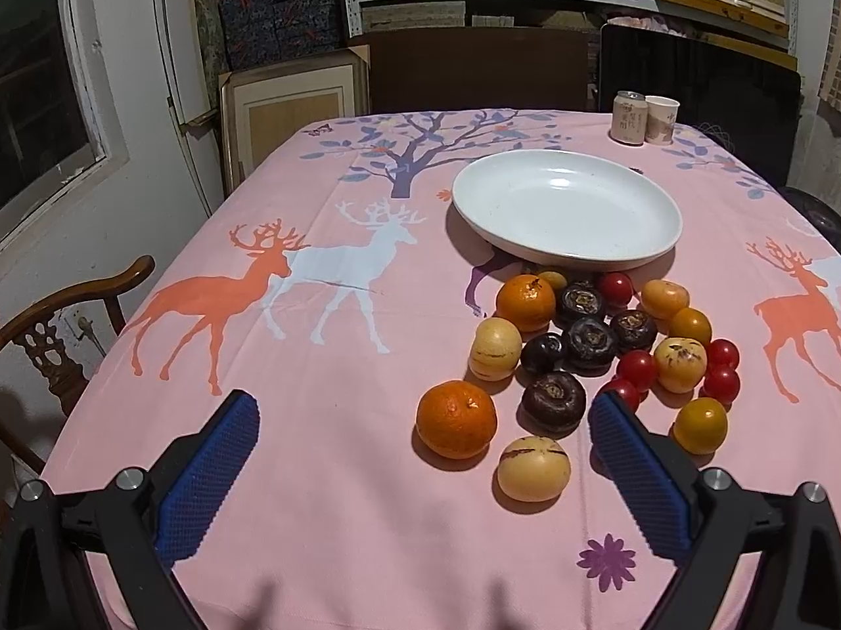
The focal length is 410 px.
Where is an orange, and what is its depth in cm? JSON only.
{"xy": [456, 422], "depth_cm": 21.0}
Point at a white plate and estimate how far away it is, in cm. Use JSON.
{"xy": [547, 206], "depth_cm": 44.9}
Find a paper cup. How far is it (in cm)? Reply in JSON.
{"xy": [660, 108], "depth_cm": 58.3}
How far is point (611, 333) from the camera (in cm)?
27.1
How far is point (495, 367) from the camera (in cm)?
25.5
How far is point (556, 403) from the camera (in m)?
0.233
